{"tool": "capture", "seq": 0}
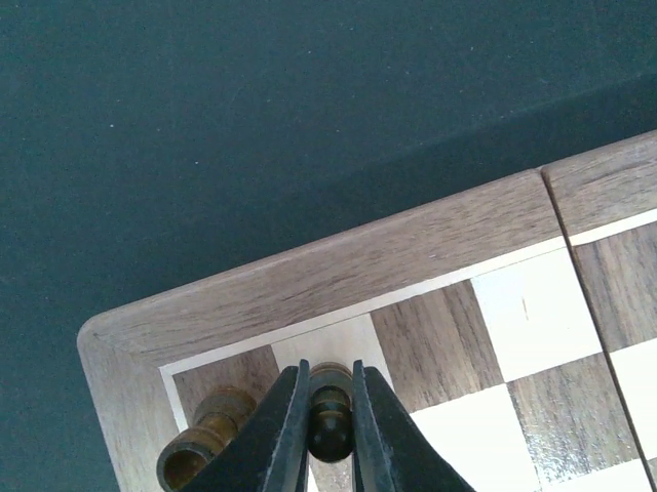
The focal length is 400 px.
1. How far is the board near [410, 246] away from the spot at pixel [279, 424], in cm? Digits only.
6.5
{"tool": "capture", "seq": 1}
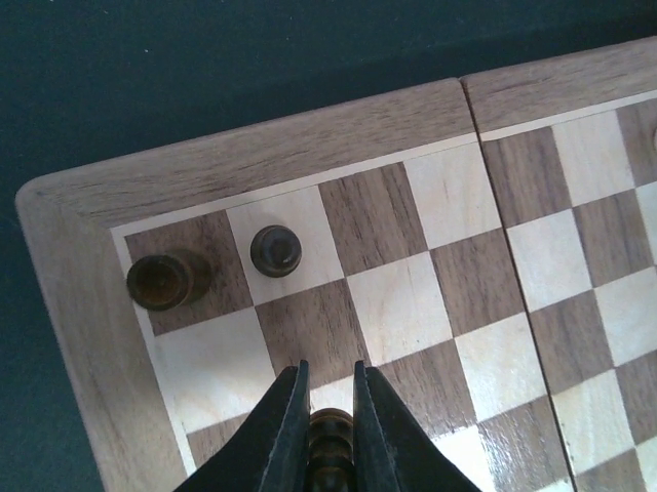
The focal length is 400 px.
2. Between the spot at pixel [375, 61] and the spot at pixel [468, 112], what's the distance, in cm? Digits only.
4.5
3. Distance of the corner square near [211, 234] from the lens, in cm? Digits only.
12.1
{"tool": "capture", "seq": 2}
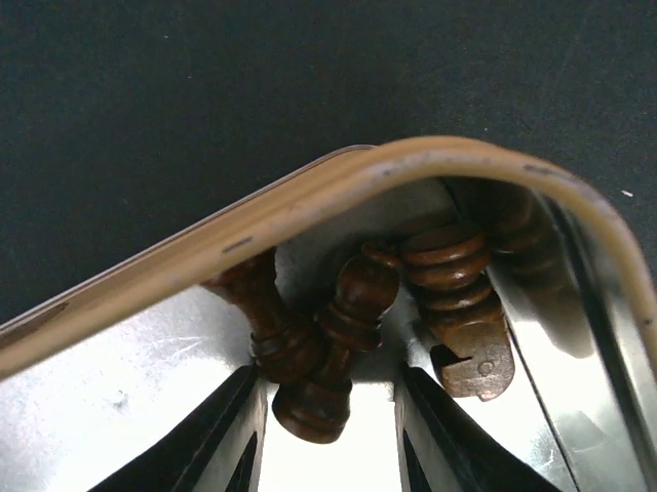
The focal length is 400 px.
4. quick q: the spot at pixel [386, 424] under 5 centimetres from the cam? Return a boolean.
false
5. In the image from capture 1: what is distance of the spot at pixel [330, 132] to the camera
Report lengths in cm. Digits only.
12.8
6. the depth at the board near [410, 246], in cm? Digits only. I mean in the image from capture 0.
11.4
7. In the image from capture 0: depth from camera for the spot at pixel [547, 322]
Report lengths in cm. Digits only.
11.1
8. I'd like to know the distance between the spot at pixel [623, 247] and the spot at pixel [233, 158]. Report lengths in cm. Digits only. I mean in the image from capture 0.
12.3
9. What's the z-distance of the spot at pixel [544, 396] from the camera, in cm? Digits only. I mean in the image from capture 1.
14.1
